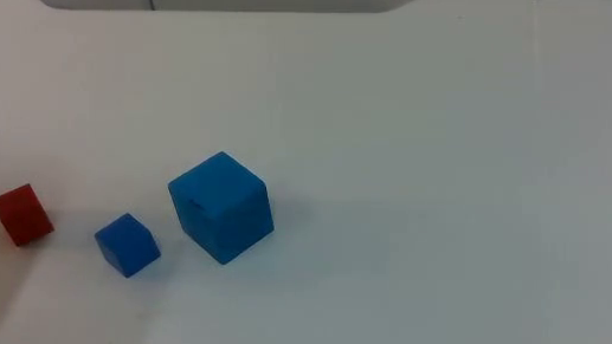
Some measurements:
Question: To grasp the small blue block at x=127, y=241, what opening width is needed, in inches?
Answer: Approximately 1.3 inches

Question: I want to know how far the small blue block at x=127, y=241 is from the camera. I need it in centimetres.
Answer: Approximately 49.6 centimetres

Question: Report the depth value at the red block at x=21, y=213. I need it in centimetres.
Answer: Approximately 52.2 centimetres

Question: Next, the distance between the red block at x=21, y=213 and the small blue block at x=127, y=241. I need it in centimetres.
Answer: Approximately 8.9 centimetres

